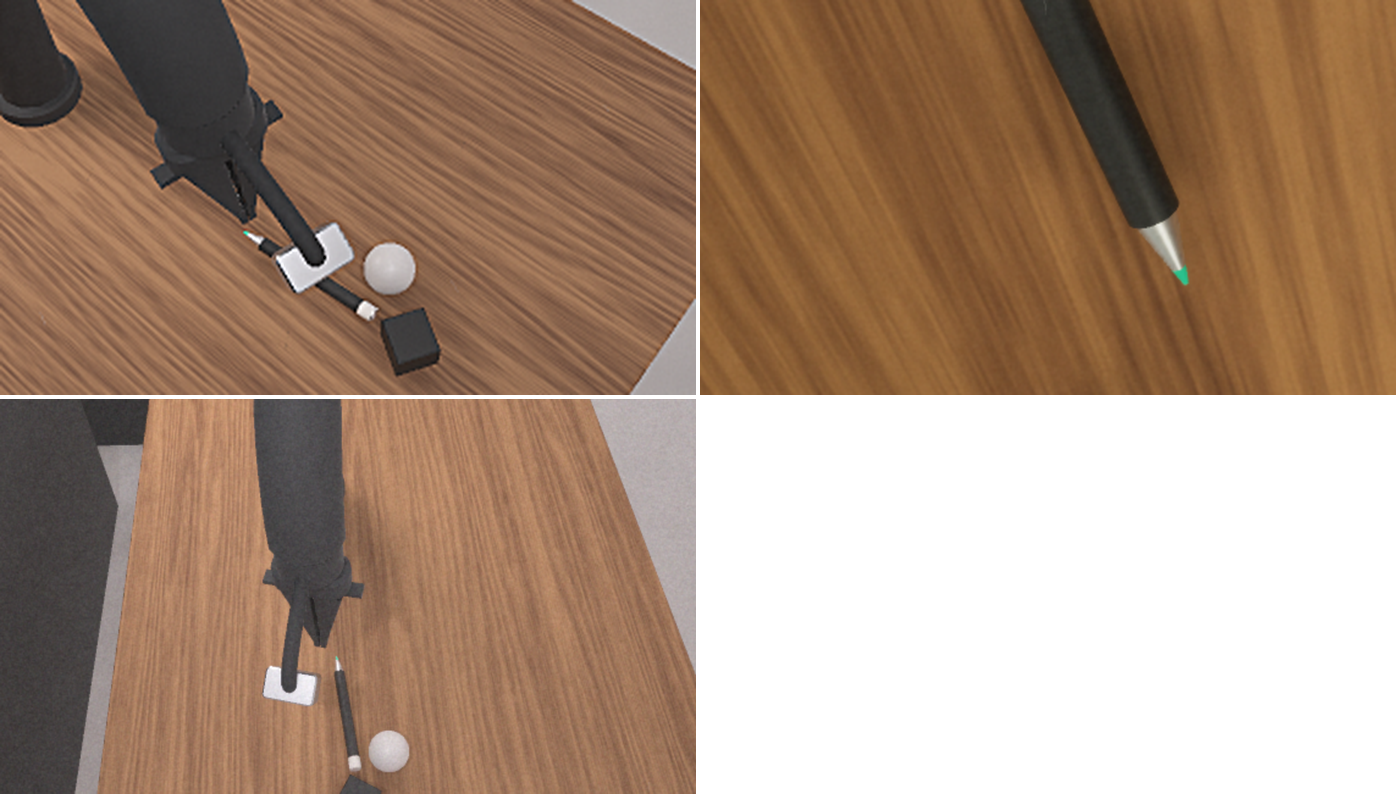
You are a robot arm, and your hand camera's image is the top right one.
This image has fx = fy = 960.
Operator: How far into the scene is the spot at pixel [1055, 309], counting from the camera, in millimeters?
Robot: It's about 261 mm away.
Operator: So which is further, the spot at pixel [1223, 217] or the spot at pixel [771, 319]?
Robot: Looks like the spot at pixel [771, 319].
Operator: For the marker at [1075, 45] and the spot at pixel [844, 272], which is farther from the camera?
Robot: The spot at pixel [844, 272].
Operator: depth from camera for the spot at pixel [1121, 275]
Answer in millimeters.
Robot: I'd estimate 251 mm.
